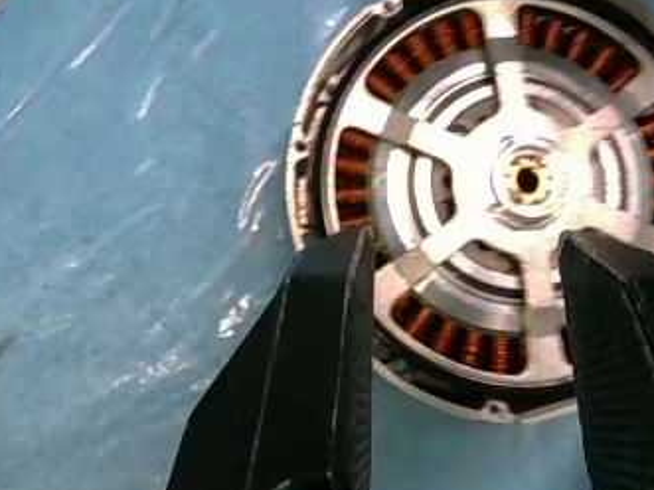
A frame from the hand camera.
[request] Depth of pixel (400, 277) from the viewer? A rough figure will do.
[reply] 6 inches
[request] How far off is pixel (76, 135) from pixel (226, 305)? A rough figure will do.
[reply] 2 inches
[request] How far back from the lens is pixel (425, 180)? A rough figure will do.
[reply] 6 inches
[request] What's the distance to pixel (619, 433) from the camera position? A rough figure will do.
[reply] 3 inches
